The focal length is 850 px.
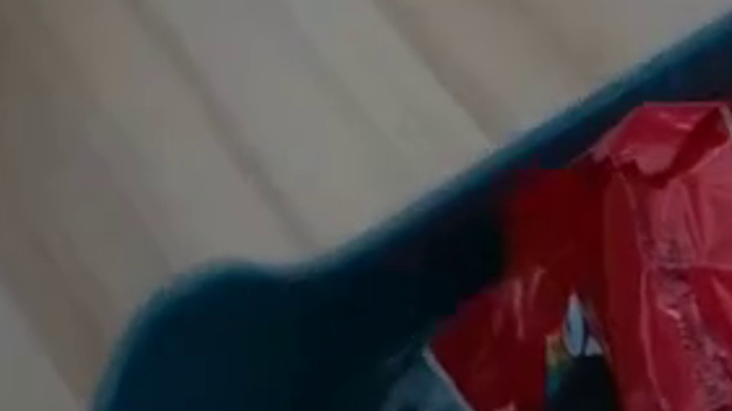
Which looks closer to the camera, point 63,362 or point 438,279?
point 438,279

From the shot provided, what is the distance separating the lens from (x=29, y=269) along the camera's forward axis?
0.17 m

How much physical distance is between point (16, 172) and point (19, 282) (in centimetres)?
2.1

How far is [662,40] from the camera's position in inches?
5.97

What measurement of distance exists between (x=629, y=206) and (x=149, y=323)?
55 millimetres

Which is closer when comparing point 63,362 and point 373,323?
point 373,323

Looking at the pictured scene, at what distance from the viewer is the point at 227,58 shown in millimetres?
174

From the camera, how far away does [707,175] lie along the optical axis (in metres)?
0.09

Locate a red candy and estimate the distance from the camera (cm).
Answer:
[675, 336], 8.5 cm

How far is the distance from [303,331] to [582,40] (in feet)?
0.25

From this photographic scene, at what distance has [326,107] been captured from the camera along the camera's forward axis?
16.6 cm

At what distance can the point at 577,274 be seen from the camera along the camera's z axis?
101 mm

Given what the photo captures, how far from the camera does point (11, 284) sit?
0.17m

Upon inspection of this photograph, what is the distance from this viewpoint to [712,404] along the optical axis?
79mm

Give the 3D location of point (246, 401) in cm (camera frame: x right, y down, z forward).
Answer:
(-1.5, 2.6, 11.7)

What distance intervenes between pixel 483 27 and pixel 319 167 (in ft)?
0.13

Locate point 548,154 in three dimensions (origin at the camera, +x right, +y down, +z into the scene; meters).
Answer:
(0.024, -0.007, 0.111)

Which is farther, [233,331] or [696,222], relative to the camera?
[233,331]
